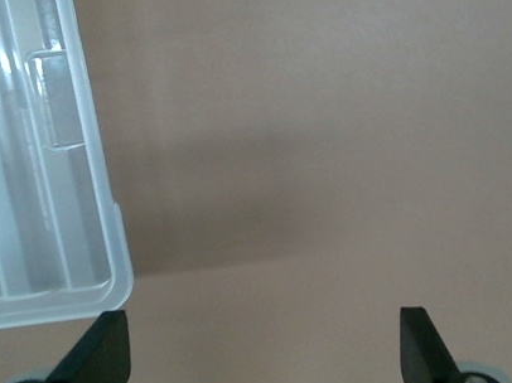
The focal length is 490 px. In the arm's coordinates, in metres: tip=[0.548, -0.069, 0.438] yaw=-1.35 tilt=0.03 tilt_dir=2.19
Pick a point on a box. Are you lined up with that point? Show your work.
Box: pixel (25, 124)
Spot straight below the gripper: (293, 146)
Error right in the picture ≈ -0.242 m
Error up in the picture ≈ 0.044 m
Picture right, in the arm's axes = (cos(yaw), sin(yaw)) = (cos(-1.35), sin(-1.35)) = (0.219, -0.976)
Picture up, in the arm's axes = (-sin(yaw), cos(yaw)) = (0.976, 0.219)
Move = error right · picture right + error up · picture up = -0.242 · (0.219, -0.976) + 0.044 · (0.976, 0.219) = (-0.010, 0.246) m
Goal = tip + move = (0.548, -0.069) + (-0.010, 0.246) = (0.538, 0.177) m
Length of the move = √((-0.010)² + 0.246²) = 0.246 m
Lined up (within 0.02 m)? 0.246 ≥ 0.02, so no
